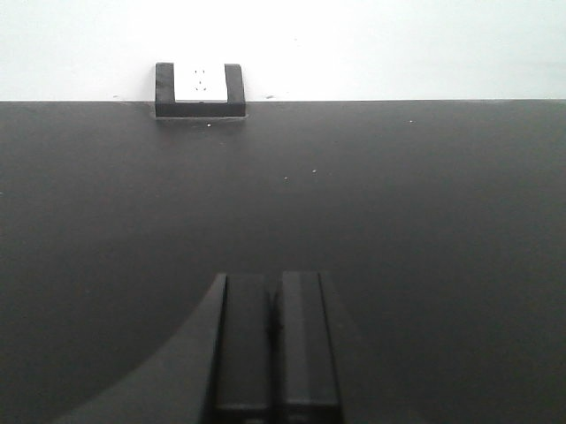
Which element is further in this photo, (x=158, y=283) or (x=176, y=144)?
(x=176, y=144)

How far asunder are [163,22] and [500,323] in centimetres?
65.3

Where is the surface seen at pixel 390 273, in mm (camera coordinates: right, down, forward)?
(104, 71, 384)

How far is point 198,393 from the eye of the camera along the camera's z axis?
0.07 meters

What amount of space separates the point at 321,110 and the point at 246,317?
72.8cm

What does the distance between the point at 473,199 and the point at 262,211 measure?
256 millimetres

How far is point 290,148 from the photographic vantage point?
0.63m

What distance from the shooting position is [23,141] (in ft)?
1.97

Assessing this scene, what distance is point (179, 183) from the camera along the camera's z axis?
1.692 feet

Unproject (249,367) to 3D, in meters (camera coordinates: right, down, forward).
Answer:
(-0.004, 0.032, 0.079)

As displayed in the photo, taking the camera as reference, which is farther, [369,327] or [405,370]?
[369,327]

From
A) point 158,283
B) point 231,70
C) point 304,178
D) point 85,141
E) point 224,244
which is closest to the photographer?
point 158,283

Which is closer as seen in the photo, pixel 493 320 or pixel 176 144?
pixel 493 320

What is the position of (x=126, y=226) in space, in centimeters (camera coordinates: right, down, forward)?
(-14.3, 3.3, 42.9)

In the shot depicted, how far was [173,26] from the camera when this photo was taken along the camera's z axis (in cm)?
73.1

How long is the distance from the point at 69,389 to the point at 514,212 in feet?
1.54

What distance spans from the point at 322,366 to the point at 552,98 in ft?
3.58

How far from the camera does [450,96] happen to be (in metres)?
0.90

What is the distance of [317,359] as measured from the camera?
85 mm

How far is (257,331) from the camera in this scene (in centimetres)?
9.1

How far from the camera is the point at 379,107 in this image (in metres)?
0.83

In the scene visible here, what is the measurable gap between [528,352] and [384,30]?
2.098 feet

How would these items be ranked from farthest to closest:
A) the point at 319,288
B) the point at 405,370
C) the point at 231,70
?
the point at 231,70 → the point at 405,370 → the point at 319,288
